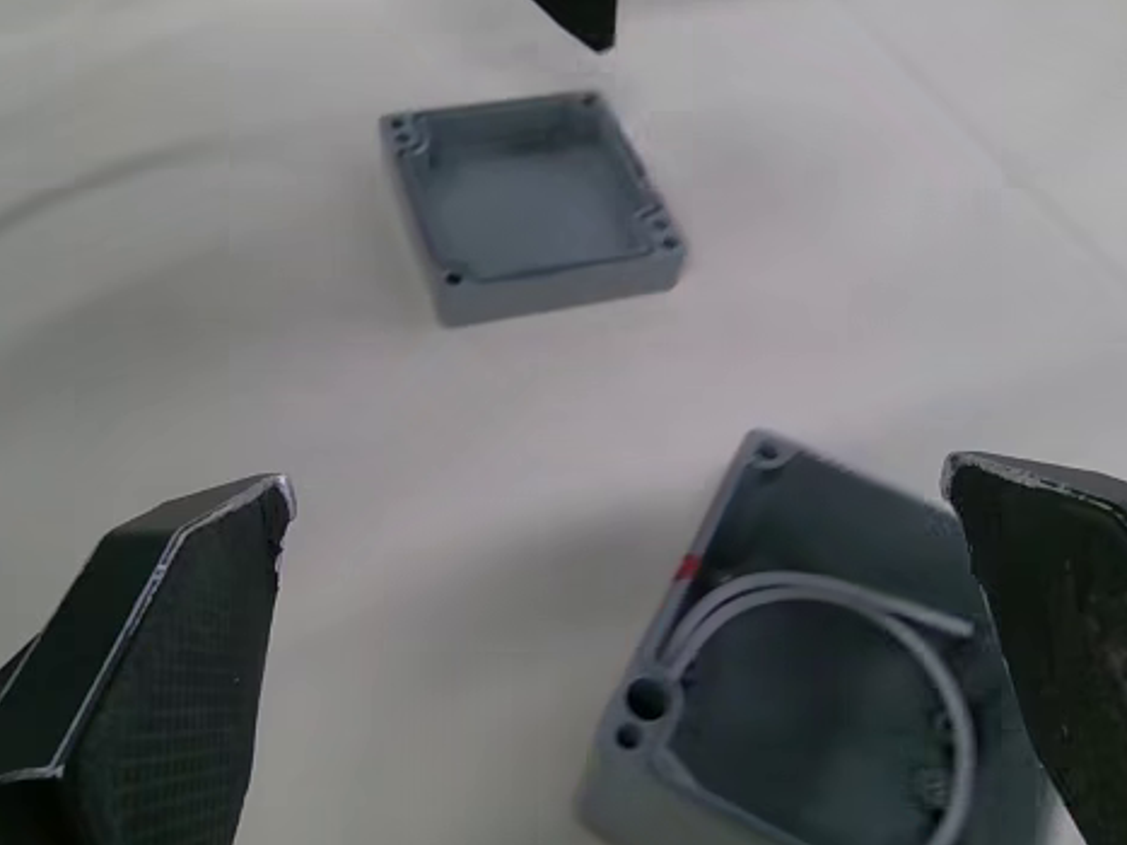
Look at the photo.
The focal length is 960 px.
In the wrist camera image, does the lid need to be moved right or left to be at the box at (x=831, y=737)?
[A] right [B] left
[A] right
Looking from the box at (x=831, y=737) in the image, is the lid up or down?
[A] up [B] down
[A] up
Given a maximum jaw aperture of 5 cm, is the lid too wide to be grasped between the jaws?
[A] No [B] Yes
[B] Yes
